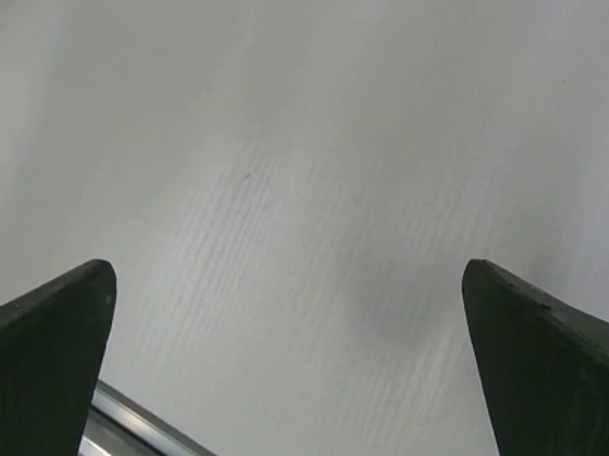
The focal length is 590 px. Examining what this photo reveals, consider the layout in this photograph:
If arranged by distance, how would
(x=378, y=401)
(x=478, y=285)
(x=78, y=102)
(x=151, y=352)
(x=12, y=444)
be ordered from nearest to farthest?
(x=12, y=444) < (x=478, y=285) < (x=378, y=401) < (x=151, y=352) < (x=78, y=102)

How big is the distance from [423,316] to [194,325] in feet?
0.358

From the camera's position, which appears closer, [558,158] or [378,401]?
[558,158]

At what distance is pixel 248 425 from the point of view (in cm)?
27.0

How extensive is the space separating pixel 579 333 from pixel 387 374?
155 mm

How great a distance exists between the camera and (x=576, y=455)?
3.68 inches

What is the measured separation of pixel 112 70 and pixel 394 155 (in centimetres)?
16.3

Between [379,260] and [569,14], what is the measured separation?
4.89 inches

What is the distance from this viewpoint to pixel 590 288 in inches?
8.62

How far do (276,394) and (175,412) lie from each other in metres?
0.055

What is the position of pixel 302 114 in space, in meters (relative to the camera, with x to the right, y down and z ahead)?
(-0.001, -0.052, 0.265)

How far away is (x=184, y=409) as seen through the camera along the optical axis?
0.283 metres

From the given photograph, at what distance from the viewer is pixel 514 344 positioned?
118 millimetres

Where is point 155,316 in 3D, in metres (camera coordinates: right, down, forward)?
(-0.073, 0.044, 0.291)

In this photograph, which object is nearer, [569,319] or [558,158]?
[569,319]

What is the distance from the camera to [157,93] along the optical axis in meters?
0.296

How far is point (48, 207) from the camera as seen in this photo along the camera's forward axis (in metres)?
0.321

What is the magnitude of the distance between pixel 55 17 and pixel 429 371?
0.907 feet

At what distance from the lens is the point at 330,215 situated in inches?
10.17

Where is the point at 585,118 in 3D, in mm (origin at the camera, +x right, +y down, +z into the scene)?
(108, -42, 221)

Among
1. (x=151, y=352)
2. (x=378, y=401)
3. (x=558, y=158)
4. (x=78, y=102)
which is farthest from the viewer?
(x=78, y=102)

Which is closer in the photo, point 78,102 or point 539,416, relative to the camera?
point 539,416

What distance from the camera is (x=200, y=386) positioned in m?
0.280
